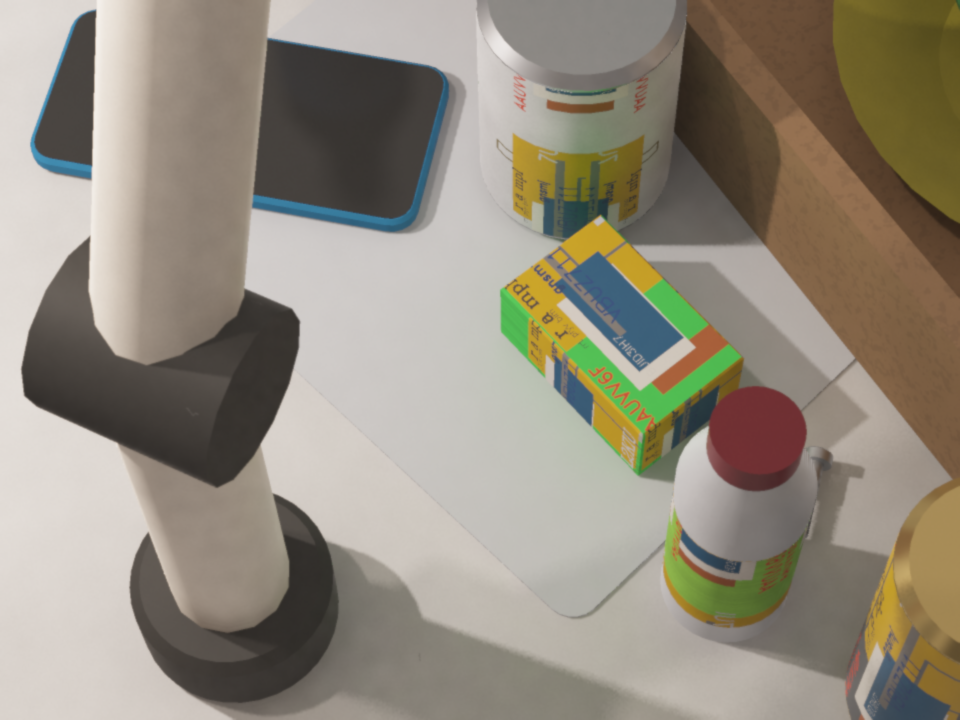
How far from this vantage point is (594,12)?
0.786 m

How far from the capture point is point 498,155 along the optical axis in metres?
0.841

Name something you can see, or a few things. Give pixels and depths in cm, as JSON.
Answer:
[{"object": "bottle", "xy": [738, 516], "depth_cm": 71.1}, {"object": "box", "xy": [619, 344], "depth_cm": 81.2}]

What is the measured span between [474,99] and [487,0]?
115mm

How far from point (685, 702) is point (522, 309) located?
0.152 meters

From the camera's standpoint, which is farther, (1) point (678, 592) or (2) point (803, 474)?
(1) point (678, 592)

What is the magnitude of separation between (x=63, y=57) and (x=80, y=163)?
51 mm

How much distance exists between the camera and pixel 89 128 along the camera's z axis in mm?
889

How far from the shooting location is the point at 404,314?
33.79 inches

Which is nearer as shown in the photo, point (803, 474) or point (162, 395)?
point (162, 395)

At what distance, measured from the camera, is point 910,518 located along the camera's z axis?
0.690 m

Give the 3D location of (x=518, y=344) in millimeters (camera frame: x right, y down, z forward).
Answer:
(14, -6, 845)

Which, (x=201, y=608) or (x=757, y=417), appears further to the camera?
(x=201, y=608)

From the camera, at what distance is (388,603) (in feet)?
2.647

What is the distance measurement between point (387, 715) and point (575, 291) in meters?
0.167

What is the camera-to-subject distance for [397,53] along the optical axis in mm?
913

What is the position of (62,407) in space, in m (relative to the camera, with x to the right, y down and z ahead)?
(-0.114, 0.013, 0.619)

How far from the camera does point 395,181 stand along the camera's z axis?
87.6cm
